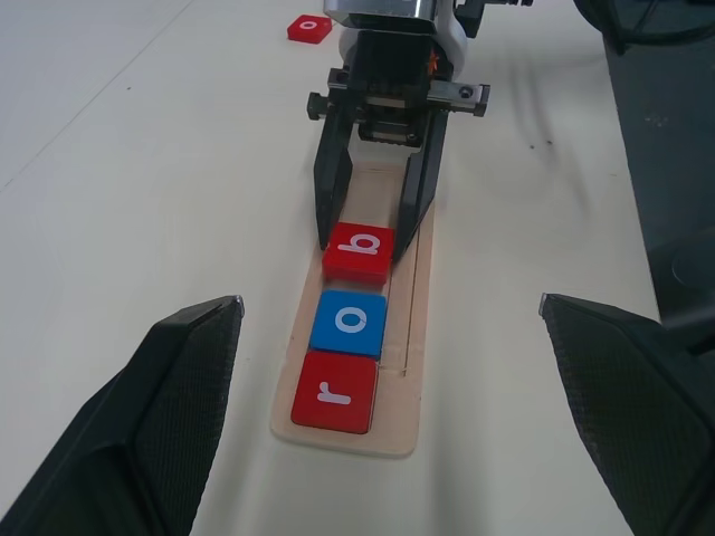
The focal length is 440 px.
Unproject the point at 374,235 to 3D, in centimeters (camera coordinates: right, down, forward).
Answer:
(0.9, -1.8, 23.0)

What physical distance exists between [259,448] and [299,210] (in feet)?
0.429

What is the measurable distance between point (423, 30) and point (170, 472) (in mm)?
189

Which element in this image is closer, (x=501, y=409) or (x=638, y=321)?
(x=638, y=321)

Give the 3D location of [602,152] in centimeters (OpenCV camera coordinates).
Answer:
(16.1, -7.7, 28.7)

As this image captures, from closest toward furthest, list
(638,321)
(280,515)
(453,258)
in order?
(638,321) → (280,515) → (453,258)

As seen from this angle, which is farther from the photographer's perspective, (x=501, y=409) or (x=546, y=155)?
(x=546, y=155)

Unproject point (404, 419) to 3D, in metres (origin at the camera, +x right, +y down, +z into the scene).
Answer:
(0.020, 0.064, 0.187)

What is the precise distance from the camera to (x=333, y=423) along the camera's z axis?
186mm

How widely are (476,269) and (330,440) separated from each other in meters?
0.111

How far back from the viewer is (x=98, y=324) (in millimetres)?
224

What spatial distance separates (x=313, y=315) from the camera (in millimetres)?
216

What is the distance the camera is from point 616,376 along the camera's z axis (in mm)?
76

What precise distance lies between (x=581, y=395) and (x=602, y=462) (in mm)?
13

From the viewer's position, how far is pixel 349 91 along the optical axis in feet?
0.690

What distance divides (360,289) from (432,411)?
7.0 cm

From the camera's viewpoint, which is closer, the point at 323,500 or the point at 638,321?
the point at 638,321

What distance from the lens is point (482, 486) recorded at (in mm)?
173

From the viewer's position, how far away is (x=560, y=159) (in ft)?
0.929

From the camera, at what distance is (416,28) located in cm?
18.5

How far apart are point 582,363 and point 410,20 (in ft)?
0.492

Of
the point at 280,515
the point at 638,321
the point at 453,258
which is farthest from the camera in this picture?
the point at 453,258

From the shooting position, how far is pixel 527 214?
254mm
